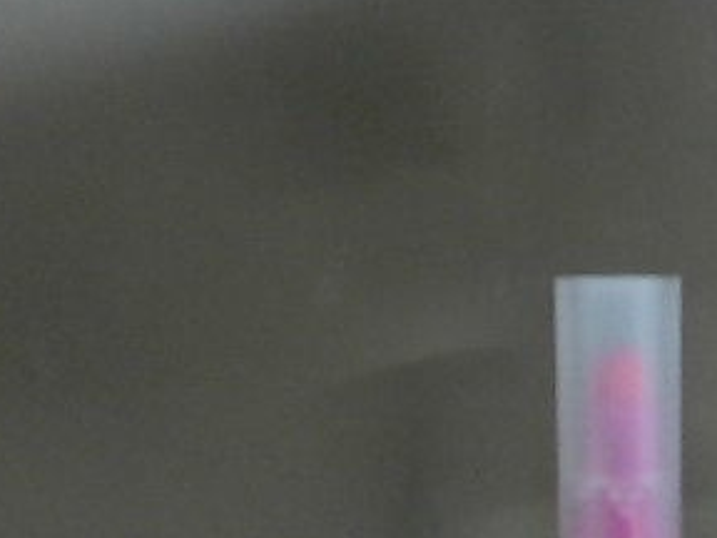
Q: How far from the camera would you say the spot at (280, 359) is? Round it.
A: 17 centimeters.
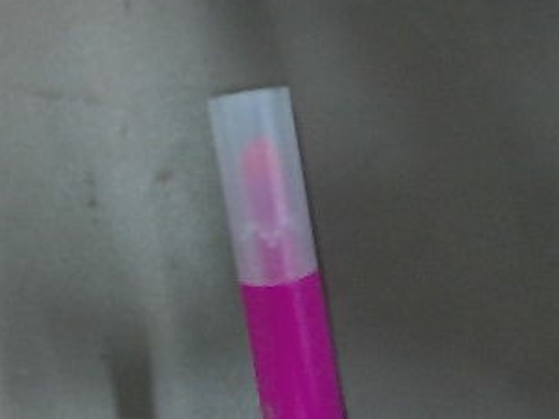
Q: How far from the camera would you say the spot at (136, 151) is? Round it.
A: 17 centimeters.
